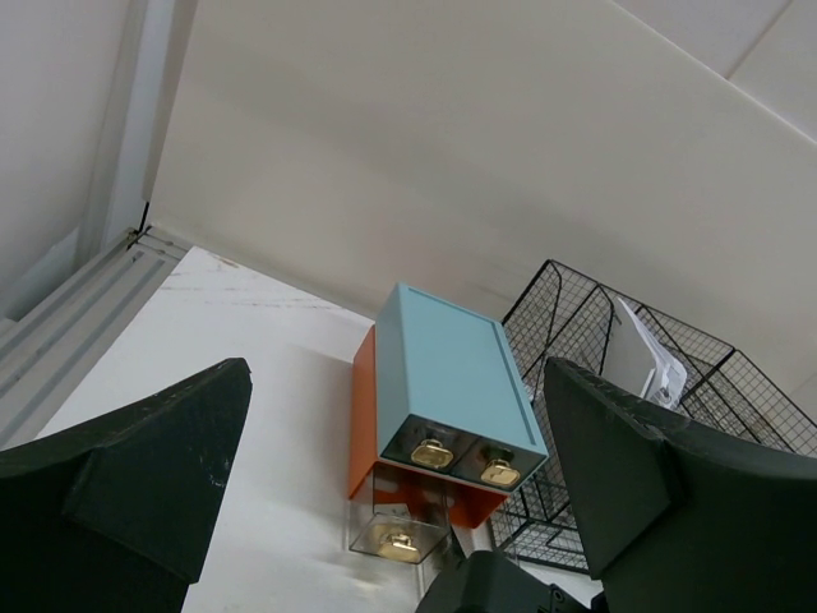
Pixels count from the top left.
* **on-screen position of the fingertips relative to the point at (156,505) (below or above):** above
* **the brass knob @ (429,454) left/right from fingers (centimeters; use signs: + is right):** 2
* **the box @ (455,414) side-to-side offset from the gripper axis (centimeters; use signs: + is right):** 5
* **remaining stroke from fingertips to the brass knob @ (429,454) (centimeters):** 12
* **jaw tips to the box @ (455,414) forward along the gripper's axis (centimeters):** 15
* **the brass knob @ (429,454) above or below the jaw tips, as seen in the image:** below
